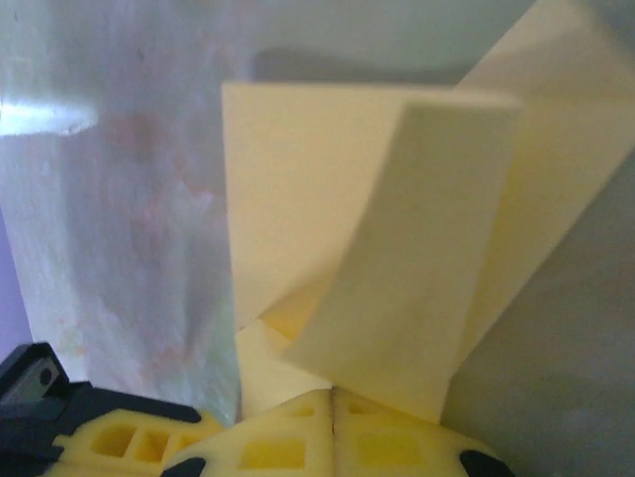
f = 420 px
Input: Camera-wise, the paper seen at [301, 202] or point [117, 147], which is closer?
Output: paper seen at [301, 202]
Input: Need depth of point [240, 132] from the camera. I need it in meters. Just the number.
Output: 0.100
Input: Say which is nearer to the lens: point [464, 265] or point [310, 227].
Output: point [464, 265]
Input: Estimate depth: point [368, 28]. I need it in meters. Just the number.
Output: 0.071
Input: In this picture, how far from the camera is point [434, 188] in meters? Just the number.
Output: 0.064
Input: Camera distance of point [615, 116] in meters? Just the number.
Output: 0.048
